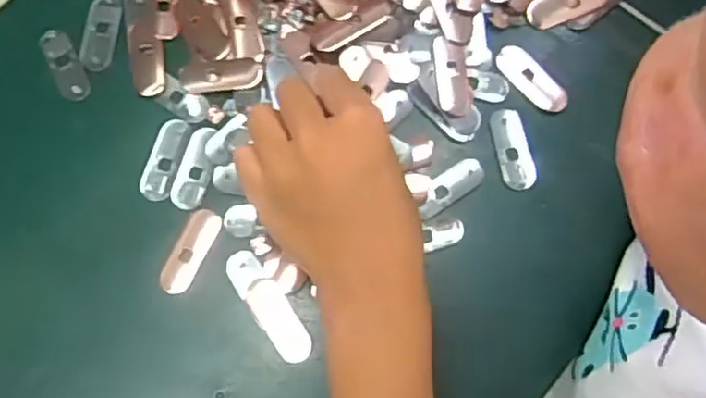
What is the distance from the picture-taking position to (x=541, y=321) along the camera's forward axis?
0.375m

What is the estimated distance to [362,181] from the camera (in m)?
0.304

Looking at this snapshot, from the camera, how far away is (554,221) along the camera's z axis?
388mm

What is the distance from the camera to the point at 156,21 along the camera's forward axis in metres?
0.409

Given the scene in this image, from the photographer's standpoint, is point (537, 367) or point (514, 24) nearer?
point (537, 367)

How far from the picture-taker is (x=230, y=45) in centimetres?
40.0

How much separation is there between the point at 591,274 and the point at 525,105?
0.106 m

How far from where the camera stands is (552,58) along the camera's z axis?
0.410 metres

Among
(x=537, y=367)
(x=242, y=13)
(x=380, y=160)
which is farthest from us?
(x=242, y=13)

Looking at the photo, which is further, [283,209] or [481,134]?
[481,134]

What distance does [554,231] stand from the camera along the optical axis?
38.7 cm

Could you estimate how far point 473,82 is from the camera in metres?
0.404

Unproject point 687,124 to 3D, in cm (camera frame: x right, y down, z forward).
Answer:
(4.1, -0.9, 8.3)

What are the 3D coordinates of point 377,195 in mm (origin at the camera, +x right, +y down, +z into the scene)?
(11, -1, 305)

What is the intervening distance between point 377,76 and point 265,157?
103 millimetres

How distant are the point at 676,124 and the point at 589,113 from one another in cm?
33.6

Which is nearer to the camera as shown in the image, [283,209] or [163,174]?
[283,209]

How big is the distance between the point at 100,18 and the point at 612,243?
337 mm

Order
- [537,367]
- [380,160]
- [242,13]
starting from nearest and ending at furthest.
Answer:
[380,160], [537,367], [242,13]

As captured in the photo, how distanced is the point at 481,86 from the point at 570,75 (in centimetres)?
5.7

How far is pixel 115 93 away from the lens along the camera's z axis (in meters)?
0.399

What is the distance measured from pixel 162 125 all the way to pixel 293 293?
128mm

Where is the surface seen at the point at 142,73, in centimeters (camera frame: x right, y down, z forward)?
(-12.8, -7.6, 39.9)
